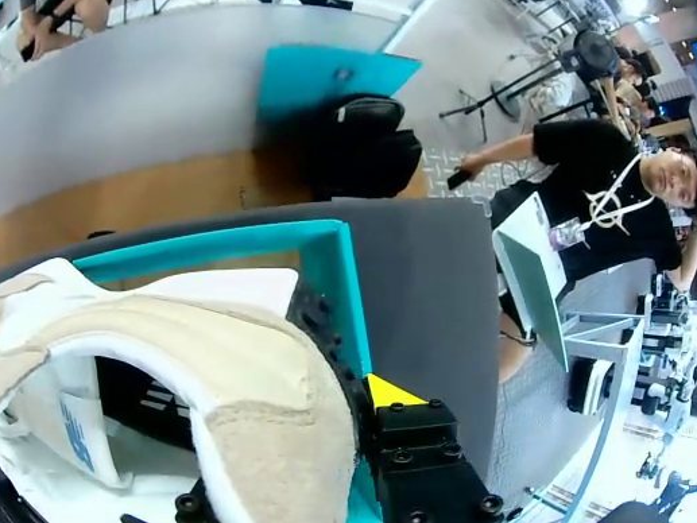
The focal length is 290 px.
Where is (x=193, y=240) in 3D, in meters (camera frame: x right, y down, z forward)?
(-0.097, -0.014, 0.158)

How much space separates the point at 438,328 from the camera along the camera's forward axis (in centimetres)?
39.1

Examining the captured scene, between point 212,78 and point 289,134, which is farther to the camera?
point 289,134

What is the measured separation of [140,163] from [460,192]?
4.998ft

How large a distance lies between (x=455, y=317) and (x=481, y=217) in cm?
17.3

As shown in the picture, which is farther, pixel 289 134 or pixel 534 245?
pixel 289 134

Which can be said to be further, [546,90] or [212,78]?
[546,90]

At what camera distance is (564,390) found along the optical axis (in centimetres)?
186.9

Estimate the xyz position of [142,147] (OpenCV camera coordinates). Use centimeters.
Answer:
(-69.6, -39.8, 72.1)

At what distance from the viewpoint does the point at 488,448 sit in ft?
1.44

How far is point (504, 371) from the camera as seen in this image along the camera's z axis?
774mm

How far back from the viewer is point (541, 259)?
466 mm

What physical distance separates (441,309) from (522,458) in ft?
8.08

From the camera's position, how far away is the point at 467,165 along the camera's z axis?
3.618 feet

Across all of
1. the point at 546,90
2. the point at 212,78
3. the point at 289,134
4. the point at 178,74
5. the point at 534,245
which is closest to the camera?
the point at 178,74

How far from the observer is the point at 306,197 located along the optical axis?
3.575 ft

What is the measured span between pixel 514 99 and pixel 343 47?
1971 millimetres

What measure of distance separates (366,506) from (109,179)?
1.29 m

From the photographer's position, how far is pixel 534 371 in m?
1.65

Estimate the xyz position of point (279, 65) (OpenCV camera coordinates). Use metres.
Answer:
(-0.166, -0.490, 0.568)

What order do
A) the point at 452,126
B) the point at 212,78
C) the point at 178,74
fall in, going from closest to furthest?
1. the point at 178,74
2. the point at 212,78
3. the point at 452,126

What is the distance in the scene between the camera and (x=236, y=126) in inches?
32.11

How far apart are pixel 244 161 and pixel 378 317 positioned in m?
0.92
